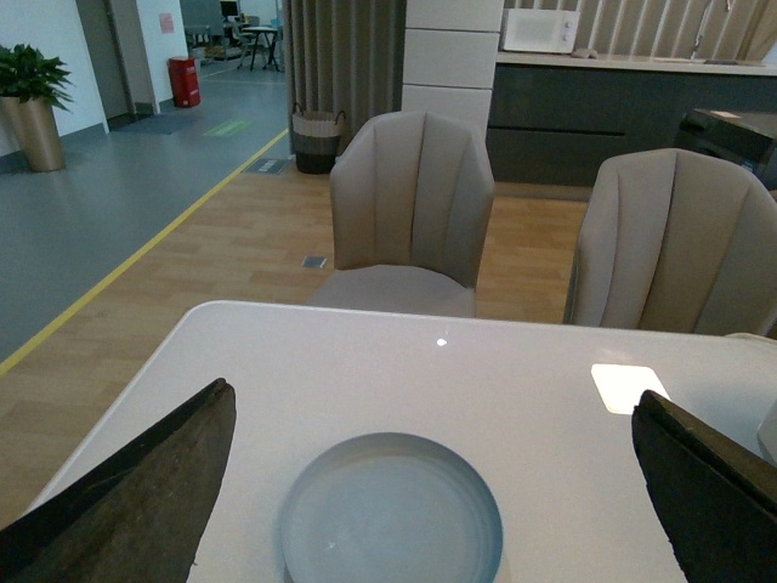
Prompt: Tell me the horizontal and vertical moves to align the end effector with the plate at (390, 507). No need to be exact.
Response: Roughly 0.01 m left and 0.35 m down.

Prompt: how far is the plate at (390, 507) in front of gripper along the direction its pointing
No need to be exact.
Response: Still 0.24 m.

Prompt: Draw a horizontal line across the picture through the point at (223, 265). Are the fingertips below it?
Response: Yes.

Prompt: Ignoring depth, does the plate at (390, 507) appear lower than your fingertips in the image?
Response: Yes.

